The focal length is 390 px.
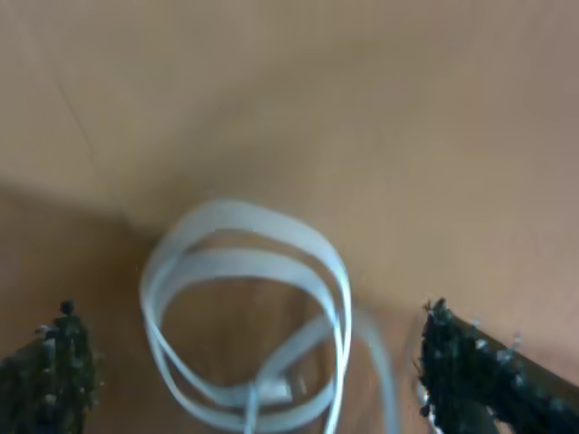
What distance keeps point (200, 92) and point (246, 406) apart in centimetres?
13.9

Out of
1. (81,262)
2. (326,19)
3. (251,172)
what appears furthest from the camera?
(81,262)

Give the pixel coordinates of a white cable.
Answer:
[230, 258]

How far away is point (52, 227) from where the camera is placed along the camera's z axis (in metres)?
0.240

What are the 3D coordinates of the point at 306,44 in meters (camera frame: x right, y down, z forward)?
(0.005, -0.048, 0.110)

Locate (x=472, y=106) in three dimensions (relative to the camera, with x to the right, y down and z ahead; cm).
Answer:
(4.9, -3.0, 11.1)

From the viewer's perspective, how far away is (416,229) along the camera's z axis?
15.6 centimetres

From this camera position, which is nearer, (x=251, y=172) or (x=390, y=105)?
(x=390, y=105)

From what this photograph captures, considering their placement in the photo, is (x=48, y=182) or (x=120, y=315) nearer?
(x=120, y=315)

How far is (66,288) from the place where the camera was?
0.707ft

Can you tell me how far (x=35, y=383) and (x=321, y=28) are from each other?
0.107m

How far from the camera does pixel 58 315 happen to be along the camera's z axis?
8.10 inches

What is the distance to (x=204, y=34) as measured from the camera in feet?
0.385

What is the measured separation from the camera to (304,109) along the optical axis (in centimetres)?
12.8

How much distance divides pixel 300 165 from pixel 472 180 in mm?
57

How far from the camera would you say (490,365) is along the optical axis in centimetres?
7.5

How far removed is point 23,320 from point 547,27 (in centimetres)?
25.6

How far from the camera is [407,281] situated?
18.5 centimetres
